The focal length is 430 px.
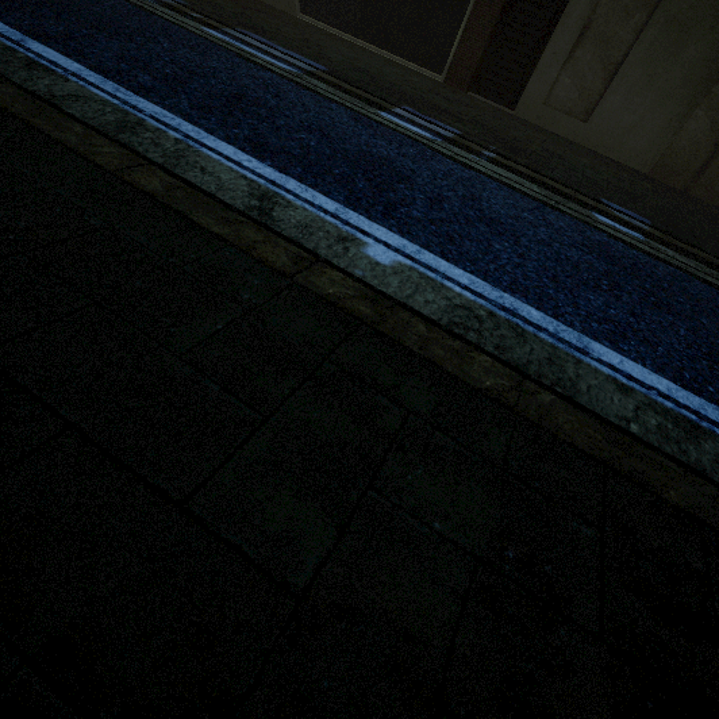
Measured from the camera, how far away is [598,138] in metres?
9.07

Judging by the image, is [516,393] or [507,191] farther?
[507,191]

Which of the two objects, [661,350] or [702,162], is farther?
[702,162]

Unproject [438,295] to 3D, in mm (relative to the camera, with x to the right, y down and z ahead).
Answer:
(471, -396, 2567)

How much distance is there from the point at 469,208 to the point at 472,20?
7889 mm

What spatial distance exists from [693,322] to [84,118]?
488 centimetres

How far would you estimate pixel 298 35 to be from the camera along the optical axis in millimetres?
8110

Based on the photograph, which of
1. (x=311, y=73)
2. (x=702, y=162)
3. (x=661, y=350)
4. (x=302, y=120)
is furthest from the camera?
(x=702, y=162)

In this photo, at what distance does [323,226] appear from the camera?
108 inches

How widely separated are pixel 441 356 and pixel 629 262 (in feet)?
10.6

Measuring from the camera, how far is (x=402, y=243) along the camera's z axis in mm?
2919

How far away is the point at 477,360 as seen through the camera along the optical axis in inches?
85.4

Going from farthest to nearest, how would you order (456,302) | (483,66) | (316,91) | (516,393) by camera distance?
1. (483,66)
2. (316,91)
3. (456,302)
4. (516,393)

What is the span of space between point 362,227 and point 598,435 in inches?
73.7

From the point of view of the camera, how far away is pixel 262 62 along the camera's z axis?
5.65 meters

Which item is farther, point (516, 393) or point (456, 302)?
point (456, 302)

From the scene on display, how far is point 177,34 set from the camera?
532 cm

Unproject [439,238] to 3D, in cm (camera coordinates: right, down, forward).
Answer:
(60, -92, 319)

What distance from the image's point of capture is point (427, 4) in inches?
361

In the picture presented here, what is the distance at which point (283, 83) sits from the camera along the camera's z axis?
5175 mm

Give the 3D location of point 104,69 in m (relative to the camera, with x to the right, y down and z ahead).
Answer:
(-2.19, -2.51, 3.56)

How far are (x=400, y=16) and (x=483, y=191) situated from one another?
791 cm

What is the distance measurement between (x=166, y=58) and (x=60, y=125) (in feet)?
8.29
